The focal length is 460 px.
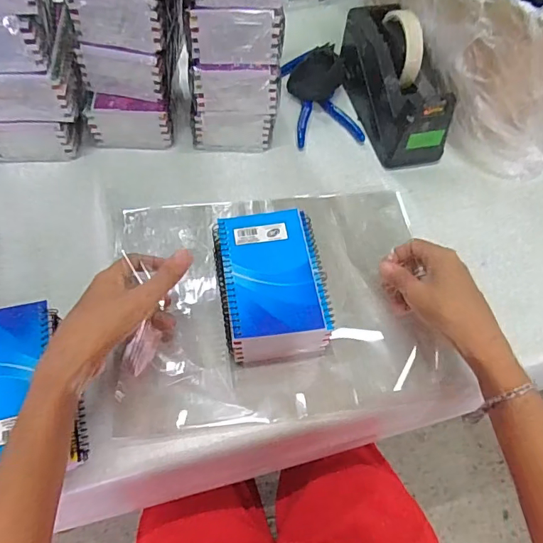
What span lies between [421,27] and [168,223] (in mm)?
361

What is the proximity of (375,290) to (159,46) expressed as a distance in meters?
0.337

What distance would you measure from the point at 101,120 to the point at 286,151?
0.220 m

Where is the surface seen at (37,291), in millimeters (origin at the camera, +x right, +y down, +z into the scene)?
(-232, 20, 458)

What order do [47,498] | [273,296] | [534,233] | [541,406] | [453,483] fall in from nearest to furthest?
[47,498] → [541,406] → [273,296] → [534,233] → [453,483]

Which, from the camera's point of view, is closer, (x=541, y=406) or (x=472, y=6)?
(x=541, y=406)

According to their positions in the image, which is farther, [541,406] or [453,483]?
[453,483]

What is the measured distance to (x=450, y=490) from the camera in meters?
1.078

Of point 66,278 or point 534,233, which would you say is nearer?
point 66,278

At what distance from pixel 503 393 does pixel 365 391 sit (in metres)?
0.131

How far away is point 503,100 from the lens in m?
0.532

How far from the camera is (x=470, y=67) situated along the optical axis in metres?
0.528

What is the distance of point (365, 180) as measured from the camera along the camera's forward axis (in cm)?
55.5

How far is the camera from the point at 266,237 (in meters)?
0.443

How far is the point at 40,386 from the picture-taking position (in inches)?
11.86

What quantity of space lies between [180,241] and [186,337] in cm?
10.6

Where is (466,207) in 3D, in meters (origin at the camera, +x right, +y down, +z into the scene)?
(0.233, -0.076, 0.549)

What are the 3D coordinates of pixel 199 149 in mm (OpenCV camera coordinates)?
(-88, -149, 570)

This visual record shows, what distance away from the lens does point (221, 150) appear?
575mm

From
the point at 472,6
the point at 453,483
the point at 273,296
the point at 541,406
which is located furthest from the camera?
the point at 453,483

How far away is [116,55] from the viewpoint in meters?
0.491

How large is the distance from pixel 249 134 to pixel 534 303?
1.214 feet

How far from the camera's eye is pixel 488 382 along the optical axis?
0.348 m
